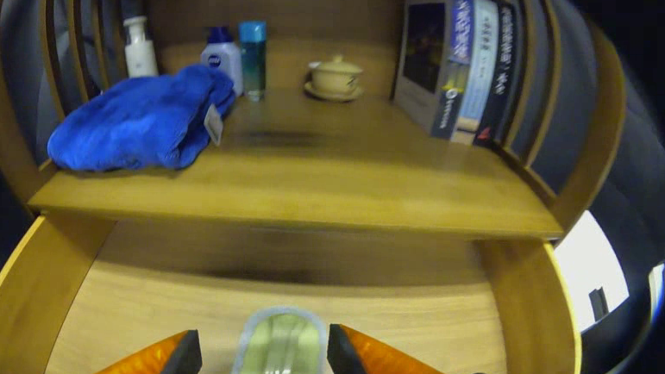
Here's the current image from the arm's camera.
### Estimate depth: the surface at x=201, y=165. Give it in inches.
around 9.4 inches

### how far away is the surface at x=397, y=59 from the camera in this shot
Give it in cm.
around 46.2 centimeters

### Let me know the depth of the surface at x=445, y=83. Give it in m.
around 0.314 meters

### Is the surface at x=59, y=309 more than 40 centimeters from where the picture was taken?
no

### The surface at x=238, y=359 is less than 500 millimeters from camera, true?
yes

